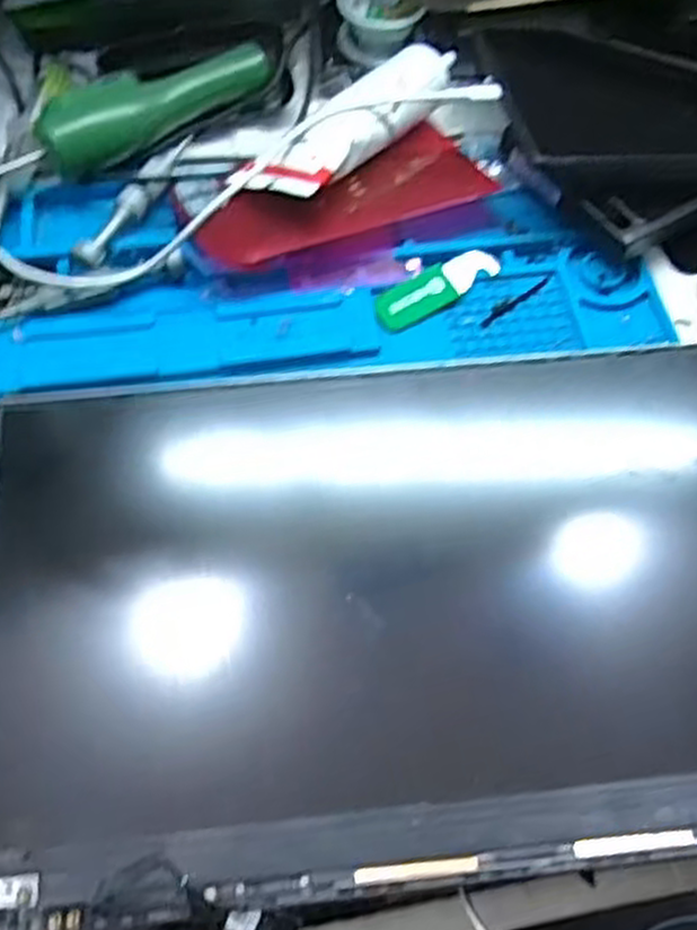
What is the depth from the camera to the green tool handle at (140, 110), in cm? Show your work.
Edges: (37, 141), (275, 61)
Real size across the line of sight ~ 14.5 cm
Size in pixels = sqrt((275 - 37)**2 + (141 - 61)**2) = 251 px
Focal length ~ 850 px
Depth = focal length * real size / size in pixels = 850 * 14.5 / 251 = 49.1 cm
